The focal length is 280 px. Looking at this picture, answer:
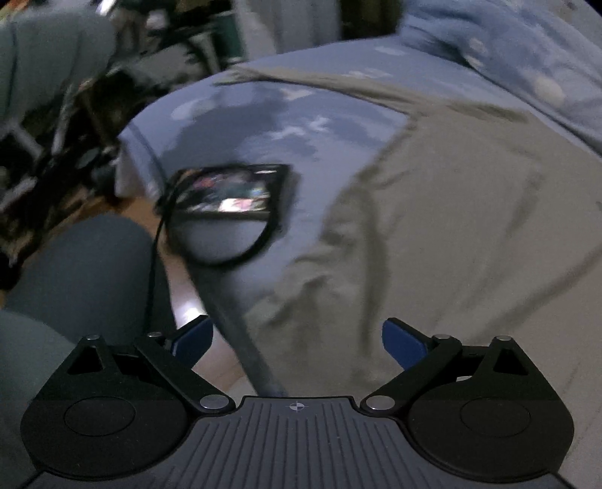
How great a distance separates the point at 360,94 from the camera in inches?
17.93

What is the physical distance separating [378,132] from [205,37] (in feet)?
4.331

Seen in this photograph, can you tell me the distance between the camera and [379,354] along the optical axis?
0.692 feet

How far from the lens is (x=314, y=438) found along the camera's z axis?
0.046 m

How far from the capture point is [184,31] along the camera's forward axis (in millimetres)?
1000

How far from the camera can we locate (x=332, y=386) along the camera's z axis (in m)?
0.203

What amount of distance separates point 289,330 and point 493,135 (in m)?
0.441

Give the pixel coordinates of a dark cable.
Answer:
(154, 263)

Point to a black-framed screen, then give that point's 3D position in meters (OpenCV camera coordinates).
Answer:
(229, 196), at (-0.080, -0.068, 0.327)

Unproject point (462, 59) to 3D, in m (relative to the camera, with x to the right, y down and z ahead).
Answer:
(0.473, -0.558, 0.572)

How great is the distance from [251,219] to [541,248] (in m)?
0.325

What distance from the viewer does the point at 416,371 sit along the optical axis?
0.069 m

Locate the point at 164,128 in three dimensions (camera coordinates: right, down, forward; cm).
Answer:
(-26.2, -24.8, 48.2)

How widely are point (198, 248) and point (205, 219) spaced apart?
0.040 meters

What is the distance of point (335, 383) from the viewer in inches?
8.04

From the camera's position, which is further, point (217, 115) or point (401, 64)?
point (401, 64)

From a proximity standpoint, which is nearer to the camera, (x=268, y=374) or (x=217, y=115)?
(x=268, y=374)

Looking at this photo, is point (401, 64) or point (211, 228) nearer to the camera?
point (211, 228)

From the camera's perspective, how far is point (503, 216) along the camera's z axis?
0.260m
